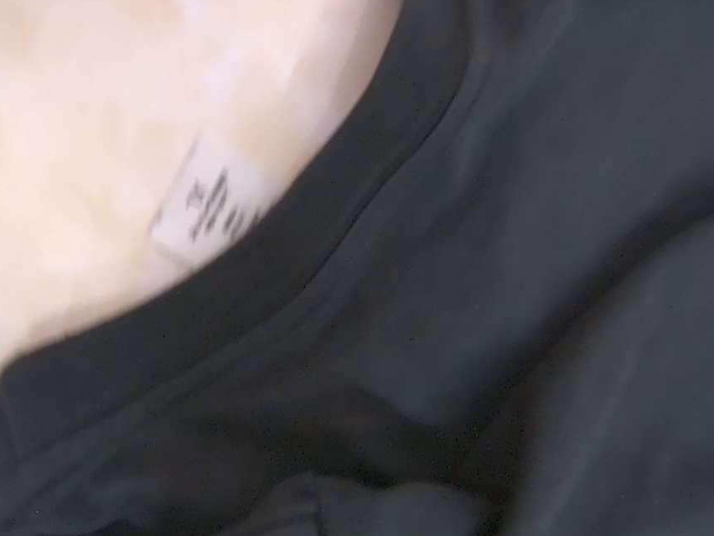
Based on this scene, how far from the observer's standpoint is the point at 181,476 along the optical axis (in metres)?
0.133

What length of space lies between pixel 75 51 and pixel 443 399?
0.125m

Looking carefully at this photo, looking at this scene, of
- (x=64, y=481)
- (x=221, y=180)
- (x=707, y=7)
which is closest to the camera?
(x=64, y=481)

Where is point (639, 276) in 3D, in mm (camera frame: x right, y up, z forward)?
(82, -3, 176)

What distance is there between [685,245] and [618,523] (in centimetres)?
8.1

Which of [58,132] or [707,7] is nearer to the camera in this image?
[58,132]

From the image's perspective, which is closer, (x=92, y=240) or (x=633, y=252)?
(x=92, y=240)

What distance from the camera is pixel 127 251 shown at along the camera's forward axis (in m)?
0.134

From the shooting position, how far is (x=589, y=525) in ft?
0.543

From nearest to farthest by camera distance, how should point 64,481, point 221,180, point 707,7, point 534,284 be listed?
point 64,481
point 221,180
point 534,284
point 707,7

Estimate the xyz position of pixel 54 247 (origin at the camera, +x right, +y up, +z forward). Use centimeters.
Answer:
(-7.3, 0.4, 12.8)

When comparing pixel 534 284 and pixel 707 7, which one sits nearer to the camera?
pixel 534 284

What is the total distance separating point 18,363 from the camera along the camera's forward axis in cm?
12.2

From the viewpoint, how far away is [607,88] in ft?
0.585

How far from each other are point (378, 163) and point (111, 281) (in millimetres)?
73

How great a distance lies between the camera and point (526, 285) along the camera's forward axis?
16.5 centimetres

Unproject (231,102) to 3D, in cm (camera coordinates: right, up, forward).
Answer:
(-3.3, 3.9, 14.3)

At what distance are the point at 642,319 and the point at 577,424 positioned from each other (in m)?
0.039

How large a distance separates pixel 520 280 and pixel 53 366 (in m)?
0.124

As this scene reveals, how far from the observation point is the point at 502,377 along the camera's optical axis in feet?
0.535

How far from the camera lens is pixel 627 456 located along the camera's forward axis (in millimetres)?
176

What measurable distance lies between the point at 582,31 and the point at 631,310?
77mm

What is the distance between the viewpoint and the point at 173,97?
0.455ft
